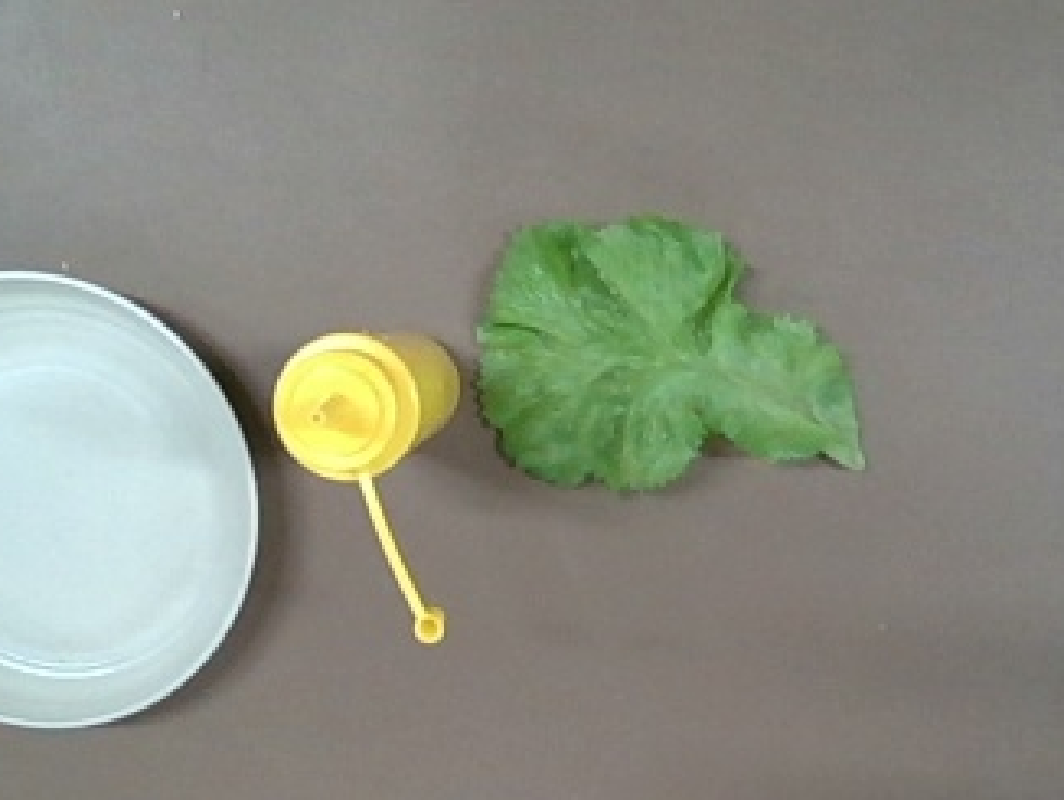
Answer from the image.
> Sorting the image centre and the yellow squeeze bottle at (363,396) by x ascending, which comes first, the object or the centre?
the object
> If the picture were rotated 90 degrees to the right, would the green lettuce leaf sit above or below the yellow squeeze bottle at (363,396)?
below
